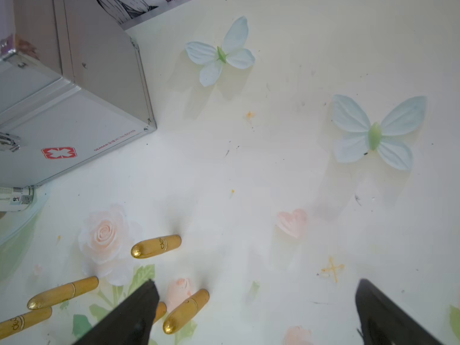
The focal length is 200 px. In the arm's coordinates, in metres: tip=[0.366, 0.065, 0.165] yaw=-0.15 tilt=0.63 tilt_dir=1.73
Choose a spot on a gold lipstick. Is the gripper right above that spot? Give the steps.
Gold lipstick: pixel (186, 311)
Where the gripper would land: (284, 236)
Gap right in the picture: about -0.098 m
Gap up in the picture: about -0.067 m
Picture right, in the arm's axes = (cos(yaw), sin(yaw)) = (cos(-0.15), sin(-0.15)) = (0.989, -0.149)
Picture up, in the arm's axes = (-sin(yaw), cos(yaw)) = (0.149, 0.989)
Move = gap right * picture right + gap up * picture up = -0.098 * (0.989, -0.149) + (-0.067) * (0.149, 0.989) = (-0.107, -0.052) m
Target = tip + move = (0.366, 0.065) + (-0.107, -0.052) = (0.259, 0.013) m
Length of the move = sqrt((-0.107)^2 + (-0.052)^2) = 0.119 m
Lined up (within 0.02 m)? 0.119 >= 0.02, so no
